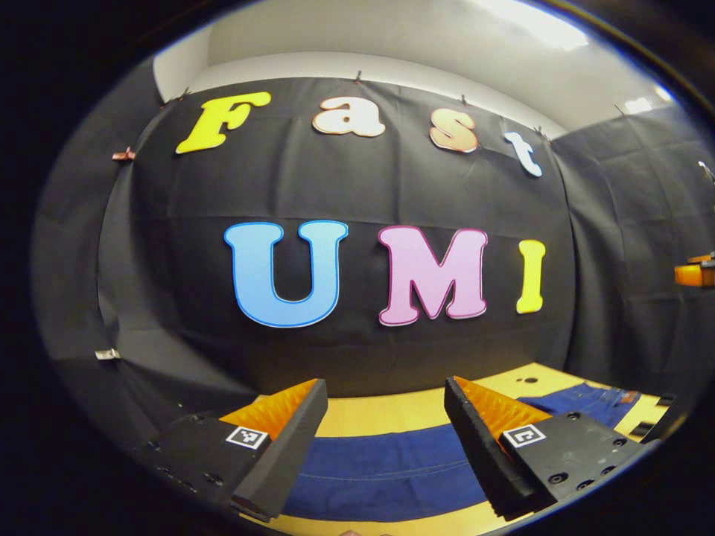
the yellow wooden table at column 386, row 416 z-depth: 0.539 meters
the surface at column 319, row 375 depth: 0.595 meters
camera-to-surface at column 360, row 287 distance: 0.575 meters
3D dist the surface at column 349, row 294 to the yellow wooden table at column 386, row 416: 0.406 meters
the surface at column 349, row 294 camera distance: 0.575 meters
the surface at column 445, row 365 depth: 0.602 meters
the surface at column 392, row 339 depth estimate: 0.598 meters
